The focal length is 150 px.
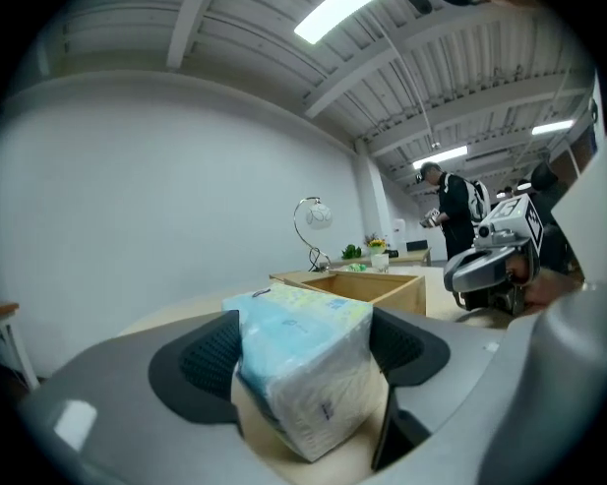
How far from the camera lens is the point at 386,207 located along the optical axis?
2.508 meters

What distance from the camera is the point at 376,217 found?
7.594 ft

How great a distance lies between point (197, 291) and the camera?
92.3 cm

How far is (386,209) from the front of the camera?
2.480 m

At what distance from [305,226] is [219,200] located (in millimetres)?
888

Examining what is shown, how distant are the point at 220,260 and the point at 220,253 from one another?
0.175ft

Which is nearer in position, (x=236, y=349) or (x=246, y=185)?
(x=236, y=349)

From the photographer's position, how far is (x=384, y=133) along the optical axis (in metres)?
2.285

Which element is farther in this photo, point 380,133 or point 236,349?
point 380,133

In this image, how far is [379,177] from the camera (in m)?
2.551

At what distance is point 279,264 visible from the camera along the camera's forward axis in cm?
136.4

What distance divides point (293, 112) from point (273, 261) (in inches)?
76.04

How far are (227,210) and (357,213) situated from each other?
1935 mm

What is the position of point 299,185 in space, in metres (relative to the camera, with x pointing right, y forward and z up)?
(-0.046, 1.640, 0.657)

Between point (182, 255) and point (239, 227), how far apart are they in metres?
0.490

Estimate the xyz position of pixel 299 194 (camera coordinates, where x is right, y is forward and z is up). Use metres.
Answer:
(-0.045, 1.623, 0.544)

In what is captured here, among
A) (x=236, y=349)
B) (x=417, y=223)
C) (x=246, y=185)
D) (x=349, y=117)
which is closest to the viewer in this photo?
(x=236, y=349)

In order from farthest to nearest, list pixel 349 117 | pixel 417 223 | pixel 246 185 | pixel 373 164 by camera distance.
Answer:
pixel 417 223, pixel 373 164, pixel 349 117, pixel 246 185

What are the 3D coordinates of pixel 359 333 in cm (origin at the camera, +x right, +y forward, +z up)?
(2.9, 6.8, -4.8)

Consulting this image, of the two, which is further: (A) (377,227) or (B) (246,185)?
(A) (377,227)

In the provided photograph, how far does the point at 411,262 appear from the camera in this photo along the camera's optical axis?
929 mm

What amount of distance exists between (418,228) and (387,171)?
8.692ft

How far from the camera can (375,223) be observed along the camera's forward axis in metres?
2.327
